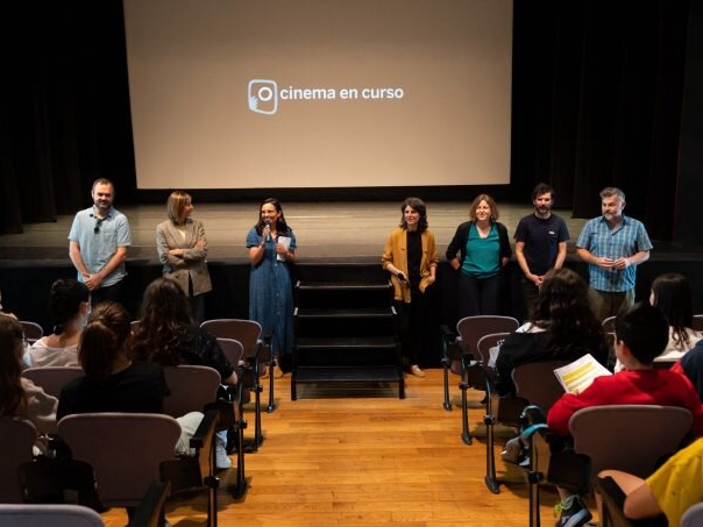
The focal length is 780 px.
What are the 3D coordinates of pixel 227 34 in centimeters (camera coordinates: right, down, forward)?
(-156, -289, 981)

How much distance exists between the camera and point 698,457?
1995 millimetres

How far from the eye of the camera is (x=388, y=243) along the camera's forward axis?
6059mm

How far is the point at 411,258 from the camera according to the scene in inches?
237

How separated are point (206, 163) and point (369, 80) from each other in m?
2.37

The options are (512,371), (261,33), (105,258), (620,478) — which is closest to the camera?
(620,478)

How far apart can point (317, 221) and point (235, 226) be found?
0.99 meters

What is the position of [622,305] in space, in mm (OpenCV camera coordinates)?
(1984, 307, 5743)

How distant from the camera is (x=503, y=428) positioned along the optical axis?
502 cm

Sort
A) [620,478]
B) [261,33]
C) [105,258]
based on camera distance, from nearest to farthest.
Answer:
[620,478] → [105,258] → [261,33]

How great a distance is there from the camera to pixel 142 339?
140 inches

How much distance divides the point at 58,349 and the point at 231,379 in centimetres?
83

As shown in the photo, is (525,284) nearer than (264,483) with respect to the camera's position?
No

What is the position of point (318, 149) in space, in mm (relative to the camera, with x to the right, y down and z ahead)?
(-432, -1484, 10136)

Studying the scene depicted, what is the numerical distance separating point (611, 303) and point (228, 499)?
10.6 feet

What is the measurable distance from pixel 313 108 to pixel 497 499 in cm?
700

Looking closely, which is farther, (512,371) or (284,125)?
(284,125)

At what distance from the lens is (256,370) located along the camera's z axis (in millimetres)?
4482

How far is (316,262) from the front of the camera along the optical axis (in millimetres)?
6587

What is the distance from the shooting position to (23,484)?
107 inches

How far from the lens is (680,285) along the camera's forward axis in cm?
344

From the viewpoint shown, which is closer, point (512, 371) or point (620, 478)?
point (620, 478)

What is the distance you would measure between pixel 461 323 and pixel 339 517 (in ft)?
5.38
